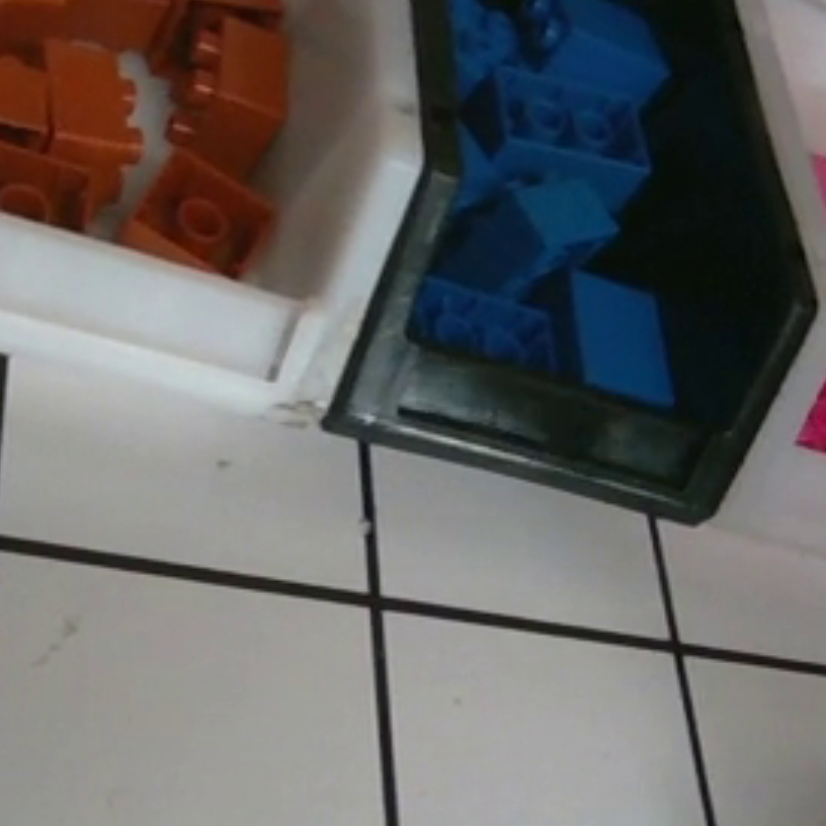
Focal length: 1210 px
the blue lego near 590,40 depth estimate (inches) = 14.1
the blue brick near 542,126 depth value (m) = 0.361
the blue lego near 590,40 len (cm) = 4.9
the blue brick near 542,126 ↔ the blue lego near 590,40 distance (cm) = 2.9
